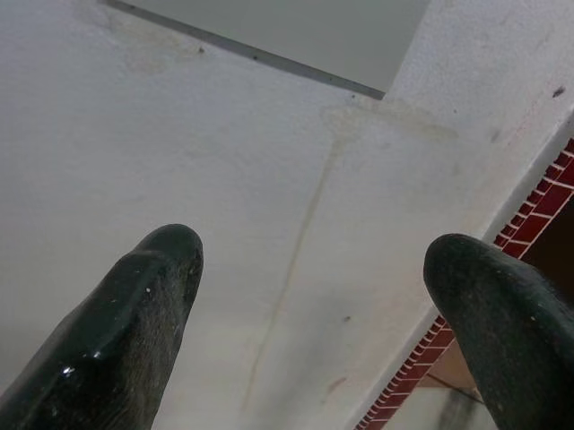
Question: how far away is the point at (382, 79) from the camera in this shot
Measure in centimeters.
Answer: 38.2 cm

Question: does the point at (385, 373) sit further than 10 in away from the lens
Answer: yes

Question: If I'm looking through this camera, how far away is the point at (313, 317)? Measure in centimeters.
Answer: 57.3 cm

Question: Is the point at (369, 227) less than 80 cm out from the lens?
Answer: yes

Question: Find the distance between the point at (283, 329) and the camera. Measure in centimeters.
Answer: 57.1 cm

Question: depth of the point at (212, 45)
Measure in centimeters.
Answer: 32.8 cm

